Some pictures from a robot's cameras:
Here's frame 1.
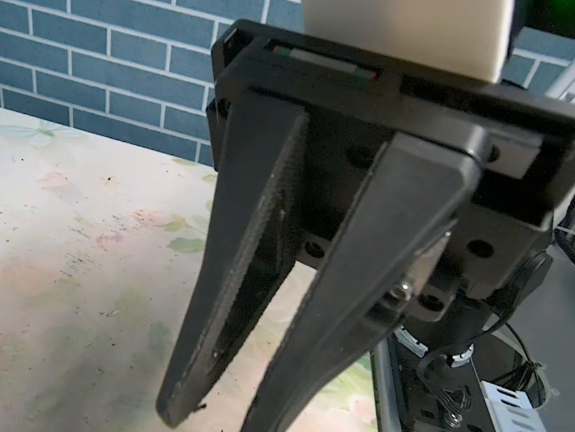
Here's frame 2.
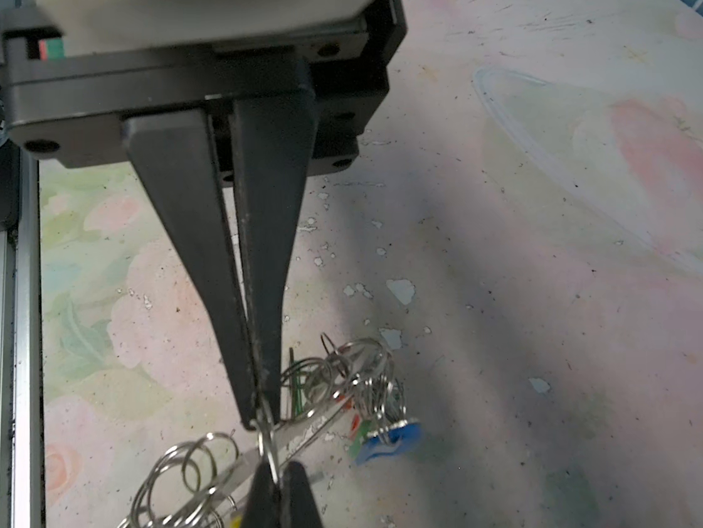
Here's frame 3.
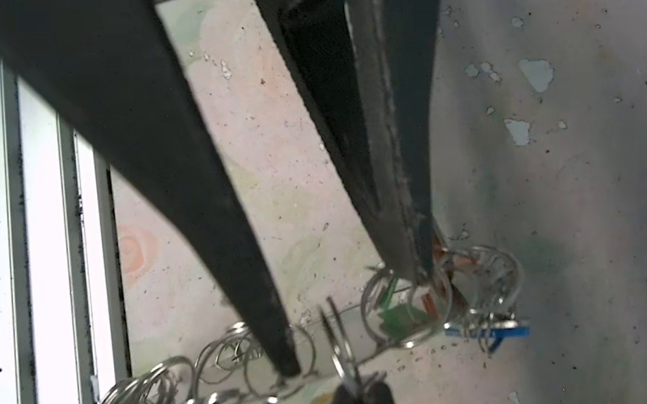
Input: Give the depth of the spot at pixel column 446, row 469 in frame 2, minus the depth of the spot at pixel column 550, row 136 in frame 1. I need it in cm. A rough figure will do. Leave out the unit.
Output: 16
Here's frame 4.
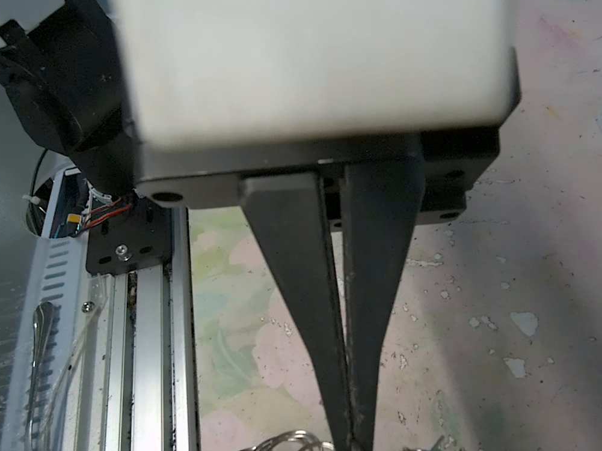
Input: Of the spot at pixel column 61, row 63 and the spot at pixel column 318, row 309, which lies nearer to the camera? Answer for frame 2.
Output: spot at pixel column 61, row 63
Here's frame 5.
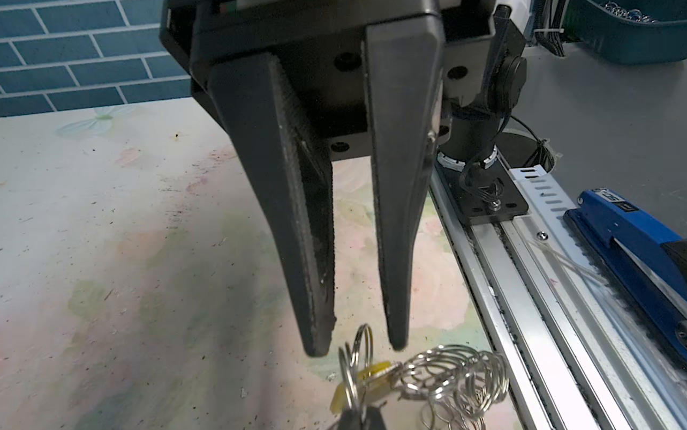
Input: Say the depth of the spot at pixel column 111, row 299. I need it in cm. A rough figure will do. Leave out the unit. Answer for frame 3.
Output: 27
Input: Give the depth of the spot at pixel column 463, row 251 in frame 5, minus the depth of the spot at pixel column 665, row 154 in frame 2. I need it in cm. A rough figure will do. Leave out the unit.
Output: -9
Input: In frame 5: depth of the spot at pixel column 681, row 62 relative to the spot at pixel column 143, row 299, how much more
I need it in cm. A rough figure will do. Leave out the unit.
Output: 24
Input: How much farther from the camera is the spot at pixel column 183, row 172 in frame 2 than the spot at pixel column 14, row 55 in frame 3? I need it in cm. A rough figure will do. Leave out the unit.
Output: 4
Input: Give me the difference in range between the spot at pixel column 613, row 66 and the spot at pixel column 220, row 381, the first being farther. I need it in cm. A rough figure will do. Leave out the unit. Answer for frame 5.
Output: 30
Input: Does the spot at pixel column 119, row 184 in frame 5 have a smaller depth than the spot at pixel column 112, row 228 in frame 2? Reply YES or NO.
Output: NO.
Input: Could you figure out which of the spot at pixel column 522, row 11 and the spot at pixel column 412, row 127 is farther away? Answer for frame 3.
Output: spot at pixel column 522, row 11
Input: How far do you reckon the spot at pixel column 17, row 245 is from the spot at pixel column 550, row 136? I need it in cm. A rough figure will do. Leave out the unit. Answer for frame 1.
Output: 41
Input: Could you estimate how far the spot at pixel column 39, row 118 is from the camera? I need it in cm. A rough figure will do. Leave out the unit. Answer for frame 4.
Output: 33
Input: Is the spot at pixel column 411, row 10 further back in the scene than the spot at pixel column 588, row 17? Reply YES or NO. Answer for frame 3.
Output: NO.
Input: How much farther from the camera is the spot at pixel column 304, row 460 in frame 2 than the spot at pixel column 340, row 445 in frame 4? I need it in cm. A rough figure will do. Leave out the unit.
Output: 15
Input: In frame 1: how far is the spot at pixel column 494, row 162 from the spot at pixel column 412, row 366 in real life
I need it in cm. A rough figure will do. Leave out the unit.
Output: 30
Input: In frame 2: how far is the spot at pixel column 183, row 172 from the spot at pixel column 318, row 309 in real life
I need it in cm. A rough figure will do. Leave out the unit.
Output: 21
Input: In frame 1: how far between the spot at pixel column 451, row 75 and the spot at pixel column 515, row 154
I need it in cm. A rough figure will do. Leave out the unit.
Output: 2
